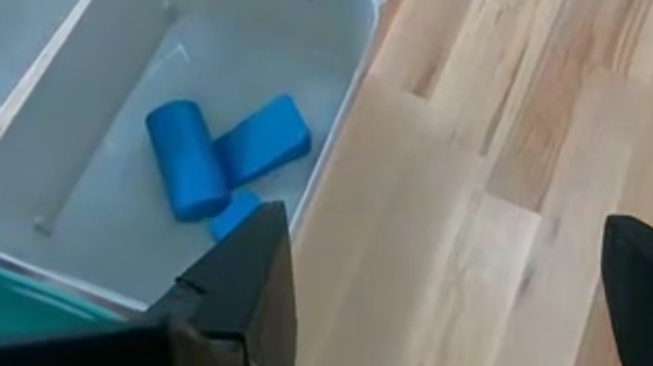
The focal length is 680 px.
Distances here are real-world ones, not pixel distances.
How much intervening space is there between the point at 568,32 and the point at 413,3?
0.361 feet

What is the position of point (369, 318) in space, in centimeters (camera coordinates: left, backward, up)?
(-2.6, -38.8, -7.6)

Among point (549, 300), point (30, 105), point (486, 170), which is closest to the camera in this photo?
point (30, 105)

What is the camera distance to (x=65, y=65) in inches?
14.18

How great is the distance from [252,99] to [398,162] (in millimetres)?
98

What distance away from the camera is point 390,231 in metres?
0.404

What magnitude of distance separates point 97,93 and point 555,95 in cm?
27.8

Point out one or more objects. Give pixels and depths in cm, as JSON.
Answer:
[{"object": "blue-block bin", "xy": [82, 82], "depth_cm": 37.9}]

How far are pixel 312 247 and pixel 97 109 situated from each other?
0.468ft

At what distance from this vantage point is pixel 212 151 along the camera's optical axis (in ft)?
1.306

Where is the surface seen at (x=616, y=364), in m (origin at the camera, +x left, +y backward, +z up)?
(-0.167, -0.376, -0.106)

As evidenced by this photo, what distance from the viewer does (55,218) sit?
402mm

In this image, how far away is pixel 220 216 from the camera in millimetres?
390

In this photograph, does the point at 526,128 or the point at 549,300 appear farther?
the point at 526,128

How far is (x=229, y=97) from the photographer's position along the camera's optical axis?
1.407 feet

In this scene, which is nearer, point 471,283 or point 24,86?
point 471,283

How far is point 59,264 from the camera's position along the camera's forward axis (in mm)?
395

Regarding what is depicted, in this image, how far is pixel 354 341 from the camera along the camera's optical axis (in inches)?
15.13
